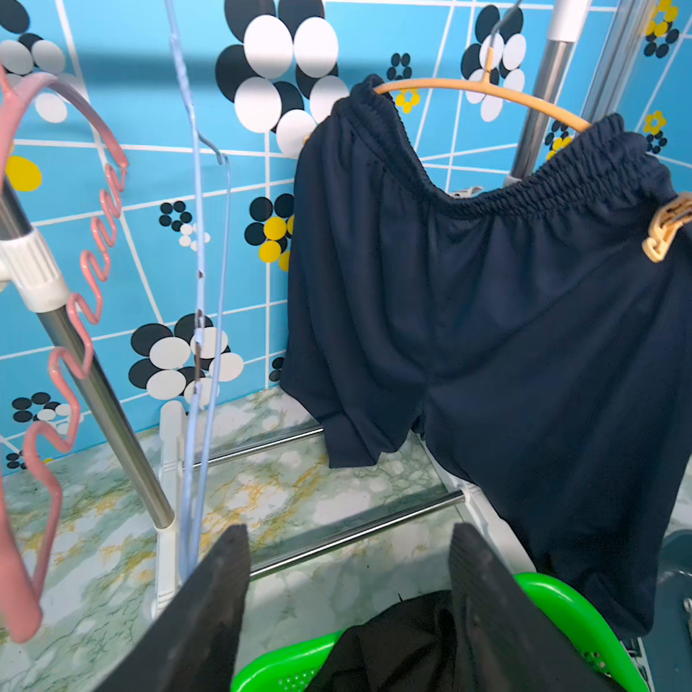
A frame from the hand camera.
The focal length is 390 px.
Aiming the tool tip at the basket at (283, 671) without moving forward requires 0.052 m to the left and 0.327 m down.
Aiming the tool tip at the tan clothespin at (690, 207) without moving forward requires 0.207 m to the right and 0.042 m up.
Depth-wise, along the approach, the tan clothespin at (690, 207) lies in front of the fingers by 0.172 m.
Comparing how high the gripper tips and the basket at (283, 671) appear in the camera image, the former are higher.
